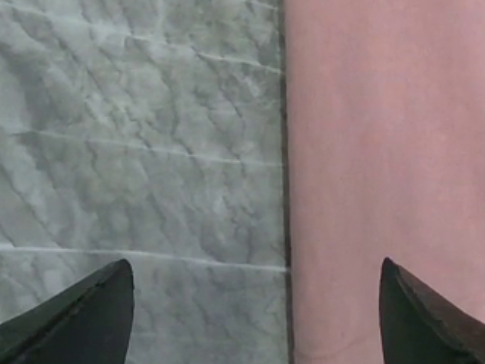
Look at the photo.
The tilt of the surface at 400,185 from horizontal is 4°.
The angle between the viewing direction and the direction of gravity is 28°.
